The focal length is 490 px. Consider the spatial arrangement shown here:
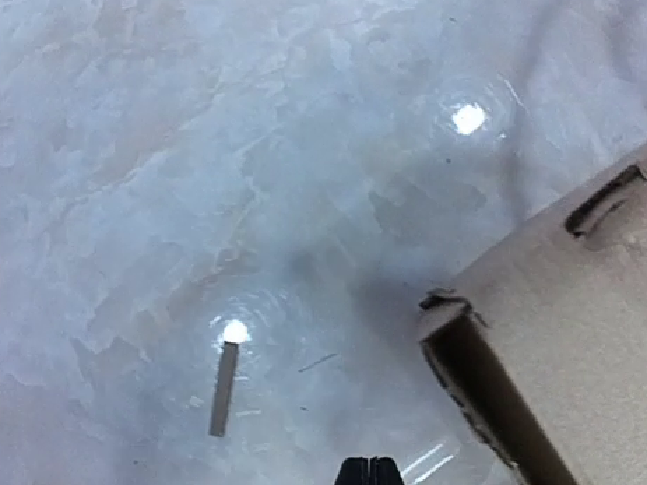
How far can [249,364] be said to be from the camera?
0.487 feet

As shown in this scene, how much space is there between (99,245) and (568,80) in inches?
7.21

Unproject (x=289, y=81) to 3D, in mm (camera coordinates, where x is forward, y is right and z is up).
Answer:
(166, -12, 56)

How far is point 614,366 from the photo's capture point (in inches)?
3.84

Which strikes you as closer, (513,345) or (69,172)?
(513,345)

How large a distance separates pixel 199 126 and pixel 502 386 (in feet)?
0.41

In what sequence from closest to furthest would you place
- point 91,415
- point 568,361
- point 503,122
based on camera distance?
point 568,361 < point 91,415 < point 503,122

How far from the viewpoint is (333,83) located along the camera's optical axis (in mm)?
167

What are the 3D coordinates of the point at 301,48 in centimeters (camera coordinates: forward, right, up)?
(16.9, -0.9, 7.0)

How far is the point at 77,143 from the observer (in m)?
0.16

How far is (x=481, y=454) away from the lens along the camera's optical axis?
144mm

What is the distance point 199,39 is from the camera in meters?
0.17

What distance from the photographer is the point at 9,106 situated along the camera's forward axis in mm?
163

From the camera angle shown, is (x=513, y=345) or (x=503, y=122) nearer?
(x=513, y=345)

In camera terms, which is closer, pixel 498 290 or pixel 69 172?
pixel 498 290

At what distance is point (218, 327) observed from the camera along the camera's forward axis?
0.493ft

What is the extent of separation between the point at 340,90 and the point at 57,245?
11.2cm

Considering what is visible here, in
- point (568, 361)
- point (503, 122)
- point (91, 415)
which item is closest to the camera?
point (568, 361)

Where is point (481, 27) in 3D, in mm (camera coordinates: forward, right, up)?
(174, 61, 84)

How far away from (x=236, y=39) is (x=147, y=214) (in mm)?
71

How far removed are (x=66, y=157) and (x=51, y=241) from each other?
1.20 inches

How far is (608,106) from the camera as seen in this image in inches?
6.66

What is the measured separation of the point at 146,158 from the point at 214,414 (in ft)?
0.28
